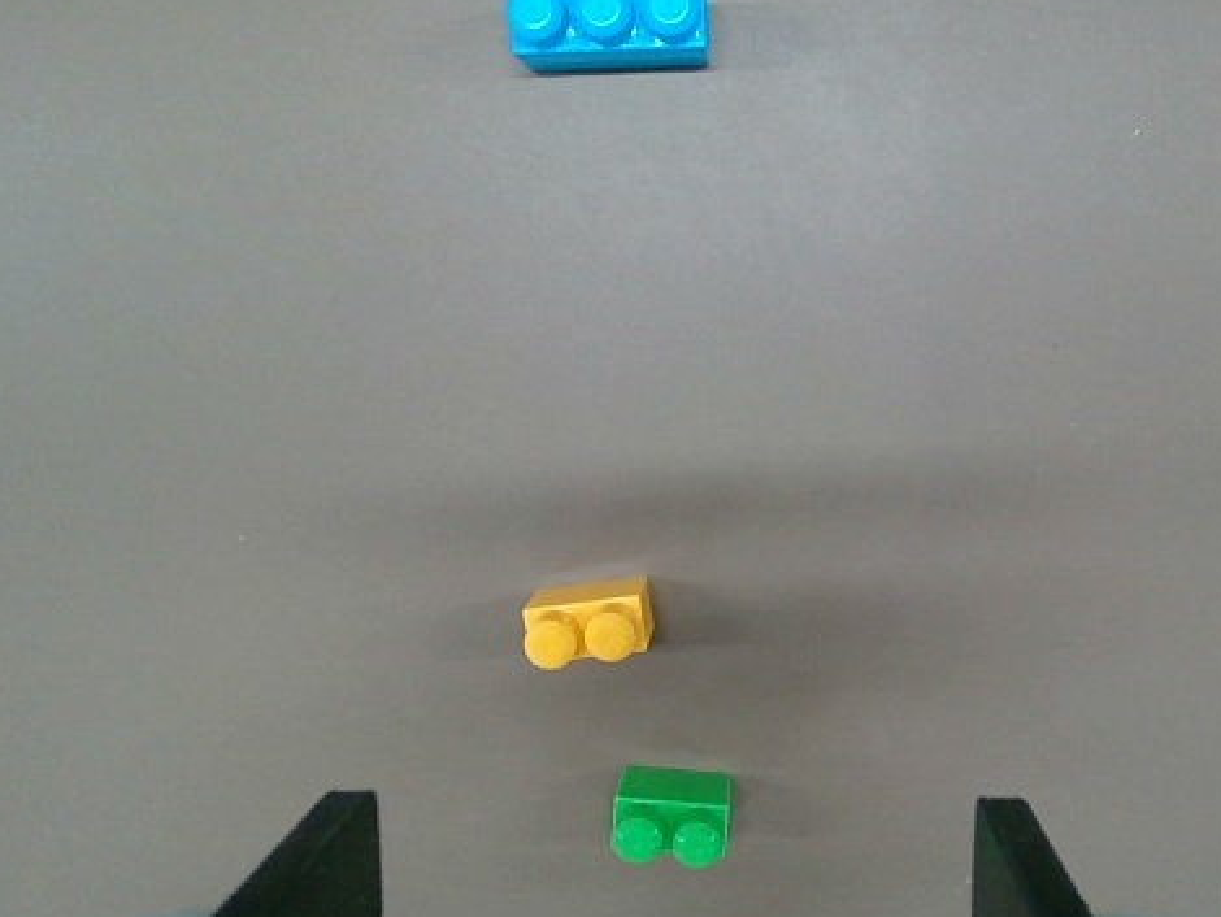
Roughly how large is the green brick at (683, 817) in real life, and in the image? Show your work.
Real span ≈ 6.1 cm
Endpoints: (613, 813), (727, 820)
Span in the image = √((727 - 613)² + (820 - 813)²) = 114 px
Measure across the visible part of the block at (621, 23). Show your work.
Real span ≈ 9.3 cm
Endpoints: (510, 28), (707, 20)
Span in the image = √((707 - 510)² + (28 - 20)²) = 197 px
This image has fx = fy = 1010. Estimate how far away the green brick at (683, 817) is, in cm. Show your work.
Distance = focal length × real span / span in the image = 1010 × 6.1 / 114 = 54.0 cm
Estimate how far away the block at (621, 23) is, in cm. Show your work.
Distance = focal length × real span / span in the image = 1010 × 9.3 / 197 = 47.7 cm
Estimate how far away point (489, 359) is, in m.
0.541
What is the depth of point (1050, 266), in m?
0.533
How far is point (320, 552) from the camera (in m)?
0.559
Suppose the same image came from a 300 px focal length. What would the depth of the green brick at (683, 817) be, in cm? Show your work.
Distance = focal length × real span / span in the image = 300 × 6.1 / 114 = 16.1 cm
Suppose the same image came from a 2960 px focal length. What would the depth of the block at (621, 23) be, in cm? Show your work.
Distance = focal length × real span / span in the image = 2960 × 9.3 / 197 = 139.7 cm
